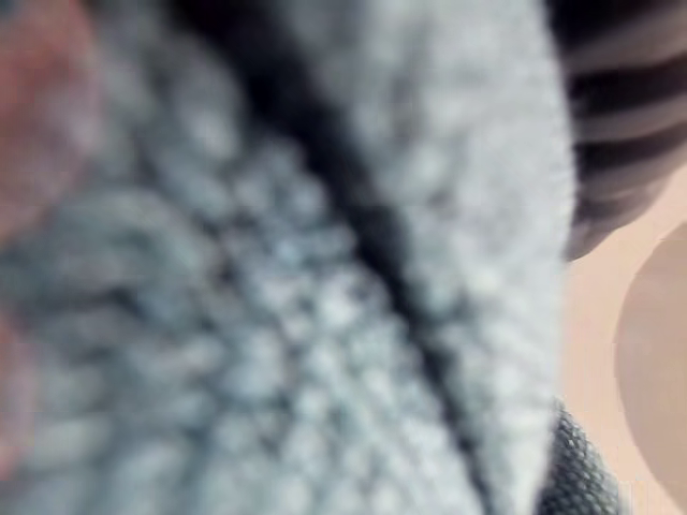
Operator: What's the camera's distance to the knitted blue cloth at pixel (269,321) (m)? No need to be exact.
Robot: 0.05 metres
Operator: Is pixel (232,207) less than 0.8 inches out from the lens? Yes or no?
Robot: no
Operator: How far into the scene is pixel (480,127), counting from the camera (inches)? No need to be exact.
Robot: 2 inches
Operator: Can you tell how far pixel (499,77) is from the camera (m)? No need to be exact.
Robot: 0.05 metres
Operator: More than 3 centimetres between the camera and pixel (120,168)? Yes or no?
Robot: yes
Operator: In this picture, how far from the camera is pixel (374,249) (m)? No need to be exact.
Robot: 0.05 metres
